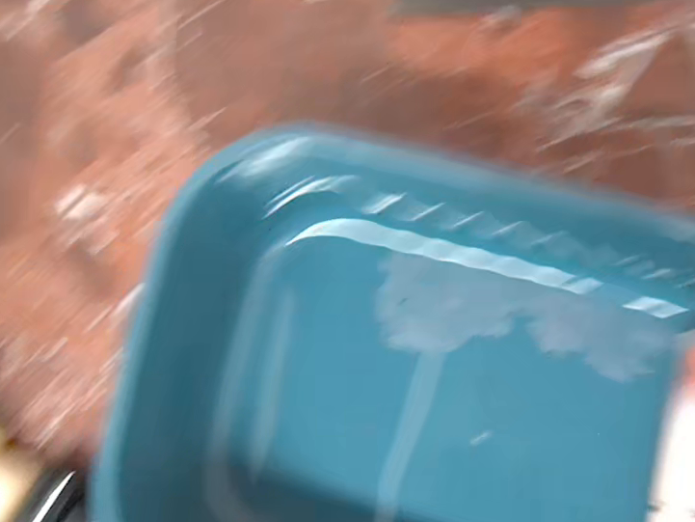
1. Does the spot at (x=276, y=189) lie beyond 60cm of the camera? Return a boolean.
False
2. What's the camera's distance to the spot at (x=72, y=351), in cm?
30.5cm
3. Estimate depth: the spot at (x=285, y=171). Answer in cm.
23.9cm
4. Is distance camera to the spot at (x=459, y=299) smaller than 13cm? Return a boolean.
False
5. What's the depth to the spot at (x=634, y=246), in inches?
8.5in
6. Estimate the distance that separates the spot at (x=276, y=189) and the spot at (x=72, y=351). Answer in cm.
12.7cm
